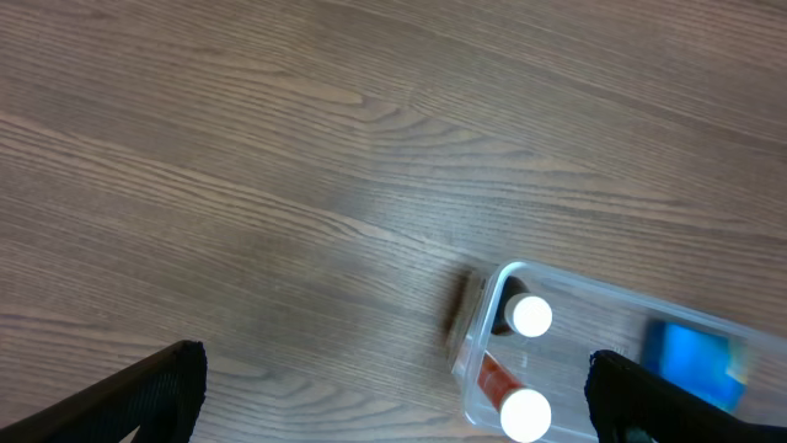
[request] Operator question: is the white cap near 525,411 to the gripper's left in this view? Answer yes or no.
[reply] no
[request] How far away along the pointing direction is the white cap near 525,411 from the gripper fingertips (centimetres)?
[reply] About 11.0cm along the axis.
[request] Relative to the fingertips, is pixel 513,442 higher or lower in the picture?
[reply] Pixel 513,442 is lower in the picture.
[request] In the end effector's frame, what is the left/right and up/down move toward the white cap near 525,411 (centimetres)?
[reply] Go 8.7cm to the right and 15.5cm down.
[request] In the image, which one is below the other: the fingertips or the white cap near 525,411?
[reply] The white cap near 525,411 appears below the fingertips in the image.
